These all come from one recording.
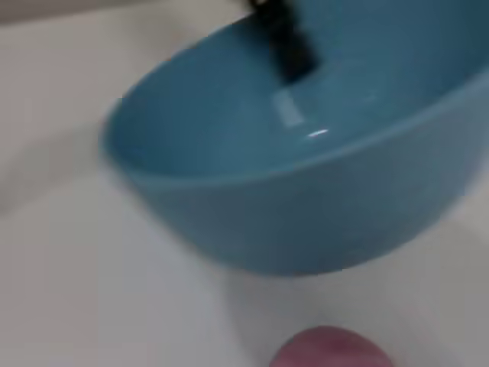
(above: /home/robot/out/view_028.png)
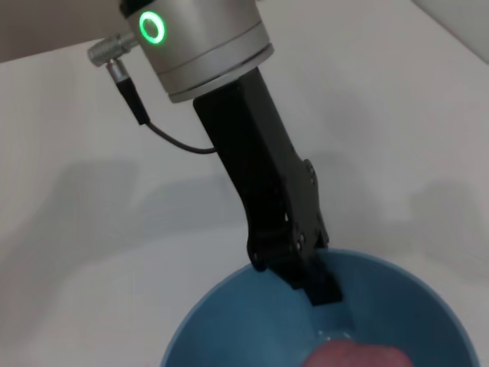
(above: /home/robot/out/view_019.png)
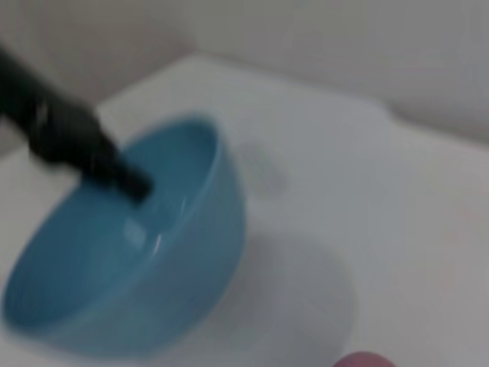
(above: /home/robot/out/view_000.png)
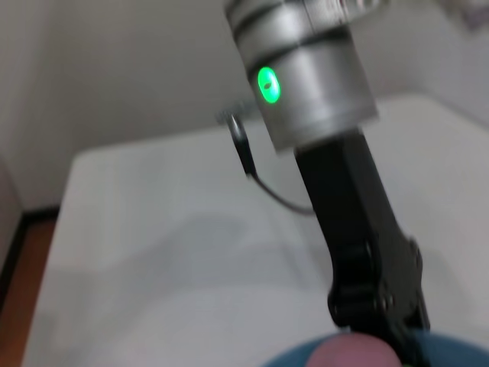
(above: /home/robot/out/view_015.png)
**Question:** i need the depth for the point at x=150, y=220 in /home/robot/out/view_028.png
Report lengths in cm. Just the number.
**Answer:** 31.2

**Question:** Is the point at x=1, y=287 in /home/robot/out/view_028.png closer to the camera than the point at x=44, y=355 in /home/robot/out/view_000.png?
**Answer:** Yes.

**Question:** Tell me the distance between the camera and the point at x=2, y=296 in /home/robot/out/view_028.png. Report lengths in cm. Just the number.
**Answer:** 27.1

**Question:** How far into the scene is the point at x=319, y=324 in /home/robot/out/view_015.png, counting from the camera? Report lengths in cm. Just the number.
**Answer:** 40.8

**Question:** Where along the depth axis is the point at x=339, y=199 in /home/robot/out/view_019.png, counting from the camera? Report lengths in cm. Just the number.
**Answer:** 43.5

